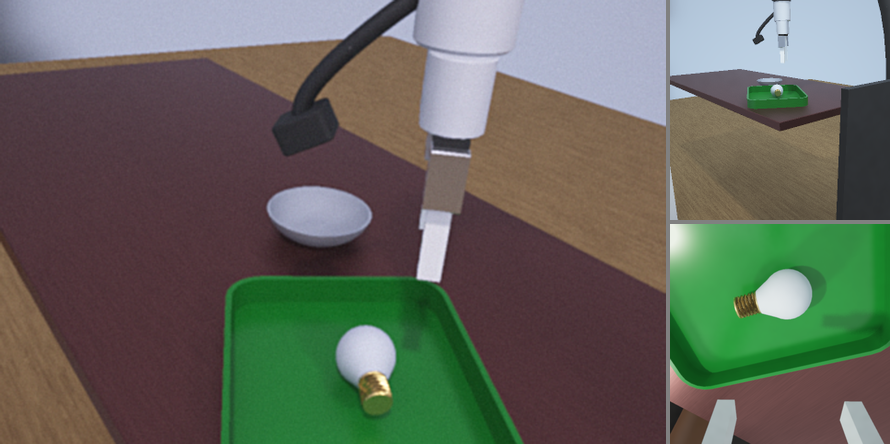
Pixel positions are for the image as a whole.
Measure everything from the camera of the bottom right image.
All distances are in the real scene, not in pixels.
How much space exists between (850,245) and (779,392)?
0.787 ft

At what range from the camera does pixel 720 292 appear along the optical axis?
229mm

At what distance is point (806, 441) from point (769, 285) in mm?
342

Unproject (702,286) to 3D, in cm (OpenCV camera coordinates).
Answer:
(-9.5, -5.8, 22.4)

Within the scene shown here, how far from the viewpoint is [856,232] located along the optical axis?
0.201 m

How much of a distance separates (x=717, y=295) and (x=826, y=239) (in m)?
0.142

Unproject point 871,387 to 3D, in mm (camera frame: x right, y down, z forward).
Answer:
(153, 89, 316)

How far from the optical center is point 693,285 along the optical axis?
223mm

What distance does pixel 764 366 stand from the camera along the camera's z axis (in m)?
0.271

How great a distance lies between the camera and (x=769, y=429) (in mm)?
367

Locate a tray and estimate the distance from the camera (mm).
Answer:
[736, 261], 212 mm

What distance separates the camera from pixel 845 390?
1.046ft

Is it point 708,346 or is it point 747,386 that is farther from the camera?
point 747,386

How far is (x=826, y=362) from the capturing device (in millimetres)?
247

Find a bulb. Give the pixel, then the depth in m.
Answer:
(777, 297), 0.181 m

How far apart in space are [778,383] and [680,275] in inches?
8.27

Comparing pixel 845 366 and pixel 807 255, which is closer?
pixel 807 255

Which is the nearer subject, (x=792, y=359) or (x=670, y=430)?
(x=792, y=359)

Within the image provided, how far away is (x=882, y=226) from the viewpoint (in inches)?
7.87
